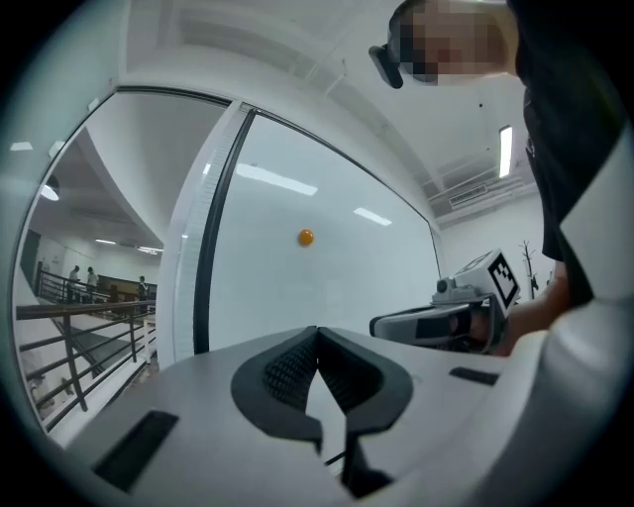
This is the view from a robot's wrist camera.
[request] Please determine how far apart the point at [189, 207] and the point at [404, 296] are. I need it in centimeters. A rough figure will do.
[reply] about 84 cm
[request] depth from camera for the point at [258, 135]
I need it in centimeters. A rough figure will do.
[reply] about 29 cm
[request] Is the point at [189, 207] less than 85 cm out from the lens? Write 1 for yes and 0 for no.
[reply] 1
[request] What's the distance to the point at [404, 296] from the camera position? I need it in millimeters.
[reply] about 493 mm
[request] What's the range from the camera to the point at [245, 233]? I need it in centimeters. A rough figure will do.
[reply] about 23 cm
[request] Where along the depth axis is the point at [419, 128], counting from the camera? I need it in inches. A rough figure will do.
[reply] about 64 in
